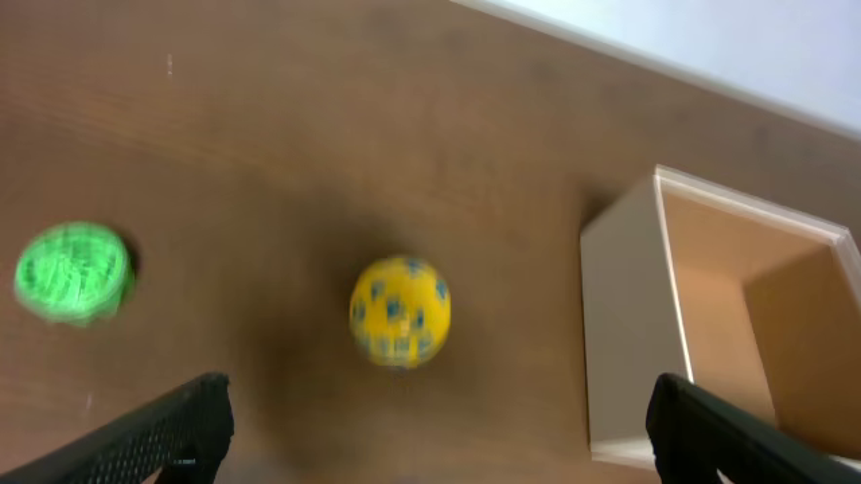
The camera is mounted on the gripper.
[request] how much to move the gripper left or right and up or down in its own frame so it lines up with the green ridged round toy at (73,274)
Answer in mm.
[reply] Go 205 mm to the left and 53 mm down.
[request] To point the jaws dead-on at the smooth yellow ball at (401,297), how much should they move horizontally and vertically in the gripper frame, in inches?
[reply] The in-plane displacement from the gripper axis to the smooth yellow ball at (401,297) amounts to 0.7 in to the left and 2.7 in down.
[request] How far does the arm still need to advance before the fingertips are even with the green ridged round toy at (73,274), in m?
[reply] Roughly 0.142 m.
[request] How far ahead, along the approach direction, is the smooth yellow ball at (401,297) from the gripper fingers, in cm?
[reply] Approximately 14.5 cm.
